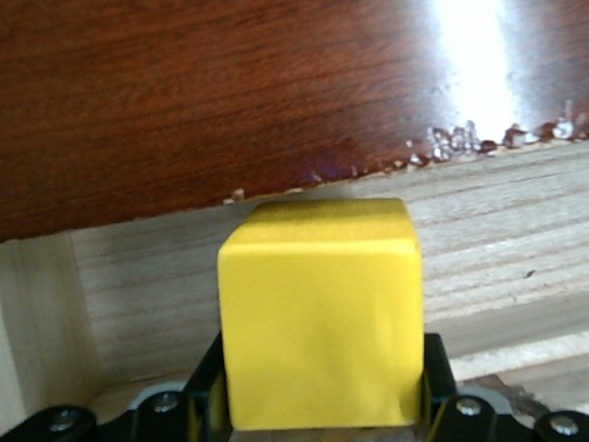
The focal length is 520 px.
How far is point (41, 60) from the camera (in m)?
0.127
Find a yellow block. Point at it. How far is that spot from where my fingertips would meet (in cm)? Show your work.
Where the fingertips would meet: pixel (333, 361), depth ≈ 16.4 cm
Yellow block: pixel (318, 276), depth ≈ 12.3 cm
Ahead = object depth - fingertip depth = 12.3 - 16.4 = -4.1 cm
Right of the fingertips ≈ -0.1 cm
Down from the fingertips ≈ -3.5 cm
Straight-line distance = √(ahead² + right² + down²) = √((-4.1)² + (-0.1)² + (-3.5)²) = 5.4 cm
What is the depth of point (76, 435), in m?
0.106
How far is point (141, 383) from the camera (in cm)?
21.0
